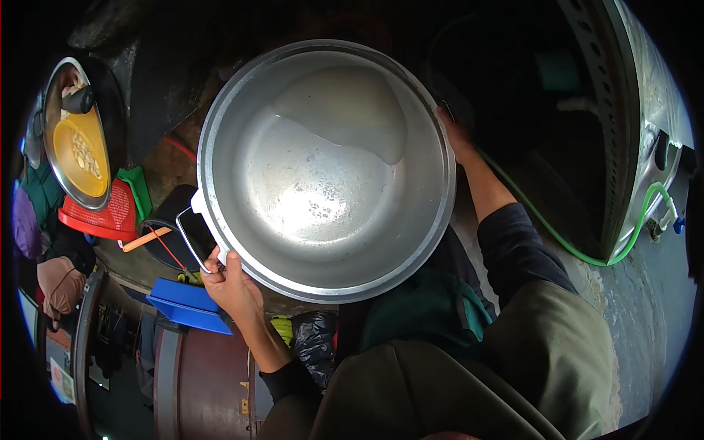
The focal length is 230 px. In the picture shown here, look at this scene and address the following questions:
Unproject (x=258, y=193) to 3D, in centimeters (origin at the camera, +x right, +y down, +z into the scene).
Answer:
(-21.8, -7.2, 45.3)

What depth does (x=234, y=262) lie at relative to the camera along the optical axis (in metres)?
0.272

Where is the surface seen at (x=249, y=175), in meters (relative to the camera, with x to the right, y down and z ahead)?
(-0.236, -0.109, 0.439)

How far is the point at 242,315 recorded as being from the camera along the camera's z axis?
0.896 feet

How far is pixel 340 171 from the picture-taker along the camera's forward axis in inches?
20.88

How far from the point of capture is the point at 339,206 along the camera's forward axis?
535mm

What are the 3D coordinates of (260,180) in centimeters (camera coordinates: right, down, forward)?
(-21.5, -10.1, 45.3)

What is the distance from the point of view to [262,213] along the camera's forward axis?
463 millimetres

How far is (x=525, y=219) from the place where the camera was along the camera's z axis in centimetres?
26.8

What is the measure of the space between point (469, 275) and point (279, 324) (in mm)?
1719

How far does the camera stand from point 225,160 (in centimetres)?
36.7

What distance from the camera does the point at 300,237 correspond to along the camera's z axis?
50.4cm

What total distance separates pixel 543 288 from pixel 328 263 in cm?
41.5

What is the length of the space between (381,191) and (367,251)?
0.524ft

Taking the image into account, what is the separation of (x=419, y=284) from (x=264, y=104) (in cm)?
48.8

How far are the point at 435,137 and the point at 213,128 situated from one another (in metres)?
0.434

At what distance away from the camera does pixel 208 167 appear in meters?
0.271
